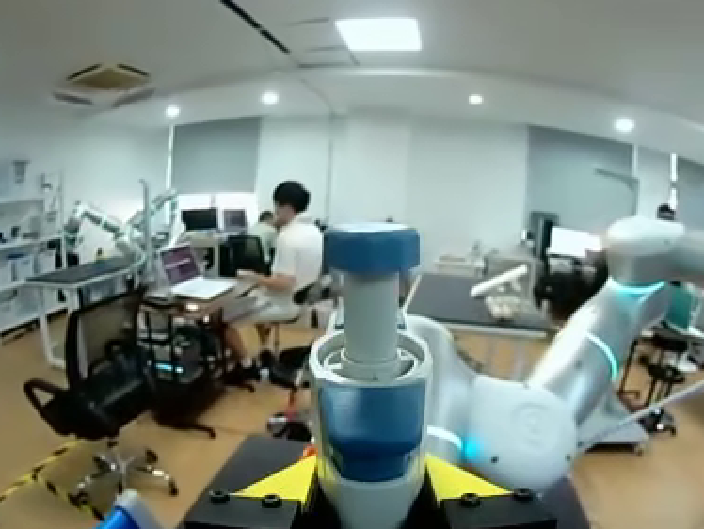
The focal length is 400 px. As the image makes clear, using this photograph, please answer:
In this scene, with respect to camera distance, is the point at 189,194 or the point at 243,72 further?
the point at 189,194

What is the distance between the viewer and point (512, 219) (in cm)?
507.4

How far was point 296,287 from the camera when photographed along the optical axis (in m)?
2.458

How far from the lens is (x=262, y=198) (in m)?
5.741

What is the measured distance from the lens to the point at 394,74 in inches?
138.76

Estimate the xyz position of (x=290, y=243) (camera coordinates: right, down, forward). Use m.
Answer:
(-0.373, -0.129, 2.432)

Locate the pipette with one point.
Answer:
[368,405]

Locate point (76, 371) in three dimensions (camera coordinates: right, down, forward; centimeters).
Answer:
(-99.7, 35.4, 115.1)

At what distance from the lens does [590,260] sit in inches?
187.22

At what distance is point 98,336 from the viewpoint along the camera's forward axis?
1242 mm

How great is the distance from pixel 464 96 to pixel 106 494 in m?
4.680

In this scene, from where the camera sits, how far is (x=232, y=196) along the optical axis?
19.129 ft

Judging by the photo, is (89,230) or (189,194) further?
(189,194)

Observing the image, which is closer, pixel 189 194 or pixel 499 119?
pixel 499 119

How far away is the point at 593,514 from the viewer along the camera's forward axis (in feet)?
4.313

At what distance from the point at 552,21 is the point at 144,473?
3.647 m

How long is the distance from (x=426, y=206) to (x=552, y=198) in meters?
1.767

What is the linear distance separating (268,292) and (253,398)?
70.3 centimetres
